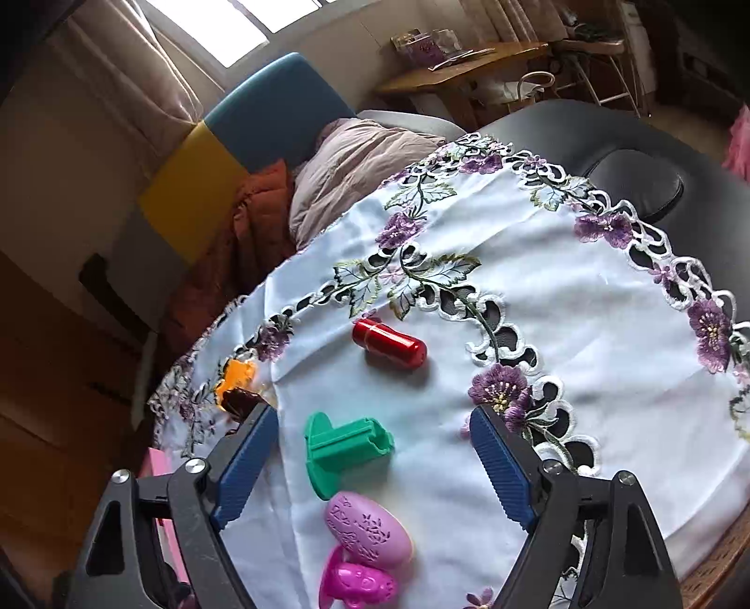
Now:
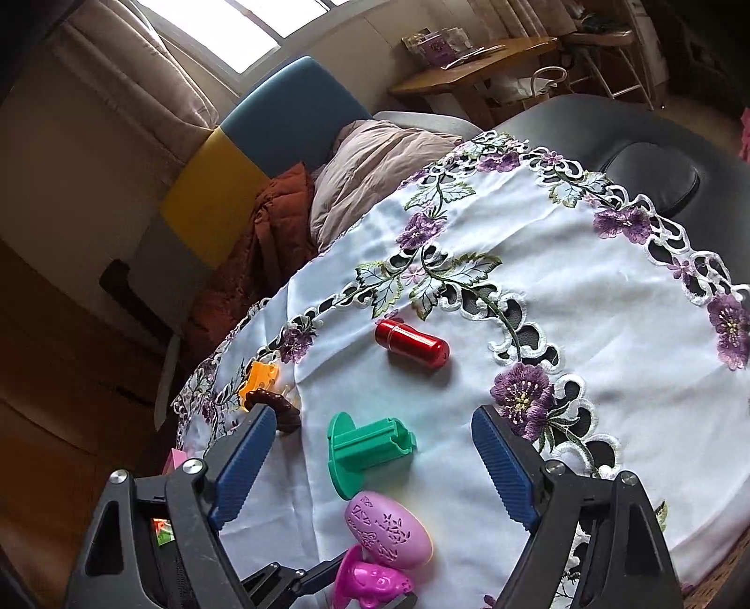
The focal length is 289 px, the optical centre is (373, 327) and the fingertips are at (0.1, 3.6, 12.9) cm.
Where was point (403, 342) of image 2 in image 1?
[380, 342]
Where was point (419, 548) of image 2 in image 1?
[400, 548]
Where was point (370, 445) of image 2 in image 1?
[347, 445]
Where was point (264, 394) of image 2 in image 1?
[241, 393]
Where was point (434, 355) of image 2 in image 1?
[412, 355]
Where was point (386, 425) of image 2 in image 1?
[363, 425]
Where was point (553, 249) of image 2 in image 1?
[533, 252]
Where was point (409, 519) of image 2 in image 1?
[389, 519]
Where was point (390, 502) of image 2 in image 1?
[368, 503]
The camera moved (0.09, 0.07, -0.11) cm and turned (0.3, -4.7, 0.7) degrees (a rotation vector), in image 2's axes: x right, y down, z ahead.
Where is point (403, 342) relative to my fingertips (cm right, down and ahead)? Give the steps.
Match in image 1: (380, 342)
Lens distortion: small
Corrected for the turn = (380, 342) rotated by (-0.3, 4.7, -0.7) degrees = (404, 343)
Disparity in x = 404 - 403 = 1 px, too small to triangulate
Estimated depth ≈ 23.8 cm
Right of the camera = (x - centre x) * depth / focal length = (403 - 373) * 23.8 / 289 = 2.5 cm
Down from the camera = (y - centre y) * depth / focal length = (342 - 327) * 23.8 / 289 = 1.2 cm
From the fingertips = (right, down, depth) - fingertips = (2.5, 1.2, 23.8) - (0.1, 3.6, 12.9) = (2.4, -2.4, 10.9) cm
If I closed now, would that point be between the fingertips? no
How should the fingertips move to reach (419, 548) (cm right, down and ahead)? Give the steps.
Match in image 1: (400, 548)
Lens distortion: too large to triangulate
Estimated depth ≈ 14.0 cm
Right of the camera ≈ 2.9 cm
Down from the camera ≈ 13.8 cm
From the fingertips = (right, down, depth) - fingertips = (2.9, 13.8, 14.0) - (0.1, 3.6, 12.9) = (2.8, 10.2, 1.1) cm
If I closed now, would that point be between the fingertips? no
